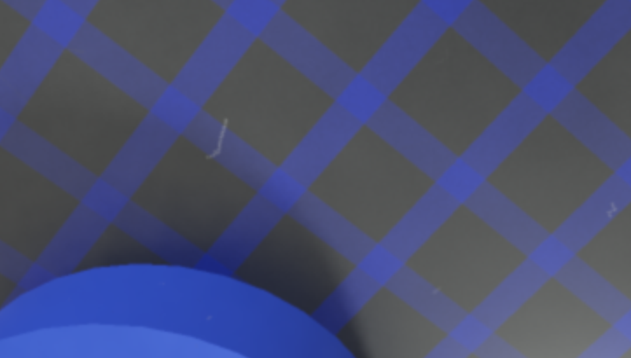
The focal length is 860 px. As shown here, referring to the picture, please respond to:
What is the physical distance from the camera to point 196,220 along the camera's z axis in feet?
0.60

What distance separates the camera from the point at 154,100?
0.572 feet

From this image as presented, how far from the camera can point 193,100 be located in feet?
0.57

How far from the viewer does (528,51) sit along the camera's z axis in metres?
0.16

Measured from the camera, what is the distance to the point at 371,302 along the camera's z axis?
0.18 metres

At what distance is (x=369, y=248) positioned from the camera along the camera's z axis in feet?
0.59

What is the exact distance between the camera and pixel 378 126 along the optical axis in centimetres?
16.9

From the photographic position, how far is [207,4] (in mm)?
166
